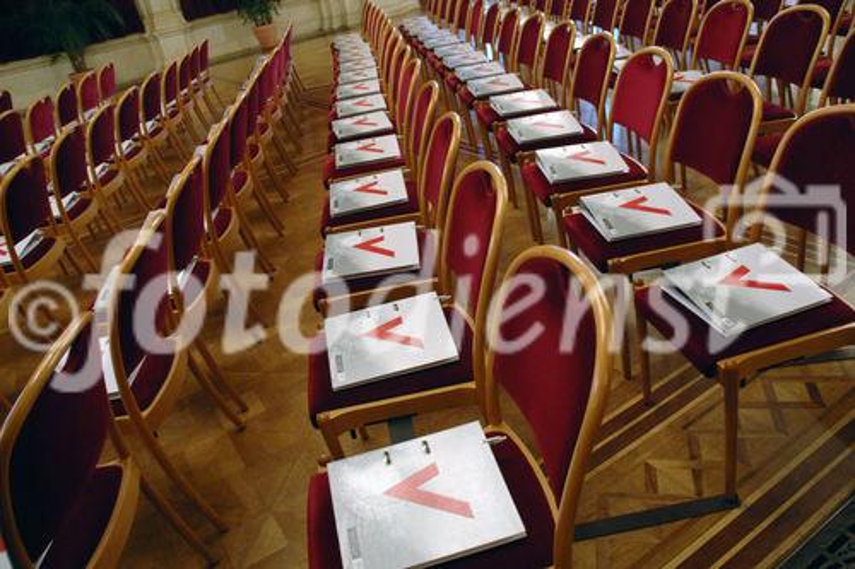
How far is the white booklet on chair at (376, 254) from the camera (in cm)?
192.7
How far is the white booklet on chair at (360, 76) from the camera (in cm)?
457.8
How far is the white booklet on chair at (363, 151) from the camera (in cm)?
288.3
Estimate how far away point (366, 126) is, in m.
3.31
